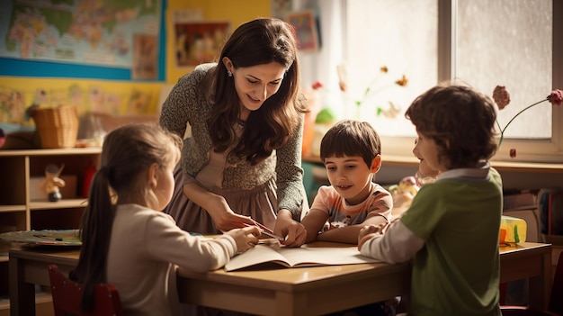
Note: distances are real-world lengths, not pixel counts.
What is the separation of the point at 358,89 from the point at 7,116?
1.95 meters

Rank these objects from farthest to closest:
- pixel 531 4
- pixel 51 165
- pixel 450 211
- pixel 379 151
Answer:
pixel 51 165
pixel 531 4
pixel 379 151
pixel 450 211

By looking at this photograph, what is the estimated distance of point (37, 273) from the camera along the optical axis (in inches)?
80.7

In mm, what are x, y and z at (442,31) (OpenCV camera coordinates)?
(800, -632, 3814)

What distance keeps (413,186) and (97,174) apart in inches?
72.3

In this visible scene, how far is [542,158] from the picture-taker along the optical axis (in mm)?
3398

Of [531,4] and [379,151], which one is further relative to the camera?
[531,4]

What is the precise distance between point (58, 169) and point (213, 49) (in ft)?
4.17

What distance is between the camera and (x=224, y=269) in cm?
177

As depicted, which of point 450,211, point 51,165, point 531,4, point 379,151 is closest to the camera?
point 450,211

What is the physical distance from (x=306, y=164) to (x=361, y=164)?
1.90 meters

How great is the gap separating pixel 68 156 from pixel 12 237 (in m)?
2.30

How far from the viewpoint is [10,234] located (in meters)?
2.18

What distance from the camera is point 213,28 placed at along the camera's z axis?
482cm

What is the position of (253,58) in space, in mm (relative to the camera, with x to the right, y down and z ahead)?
(-83, -290, 2242)

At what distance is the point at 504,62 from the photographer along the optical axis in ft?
11.8

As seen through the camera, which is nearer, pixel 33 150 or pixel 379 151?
pixel 379 151

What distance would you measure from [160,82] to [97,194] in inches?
124

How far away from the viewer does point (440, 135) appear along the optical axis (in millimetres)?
1802

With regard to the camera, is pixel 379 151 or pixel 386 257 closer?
pixel 386 257

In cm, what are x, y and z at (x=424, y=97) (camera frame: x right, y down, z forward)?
(34, -15, 185)

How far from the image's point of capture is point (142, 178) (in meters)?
1.83

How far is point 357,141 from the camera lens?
2207mm
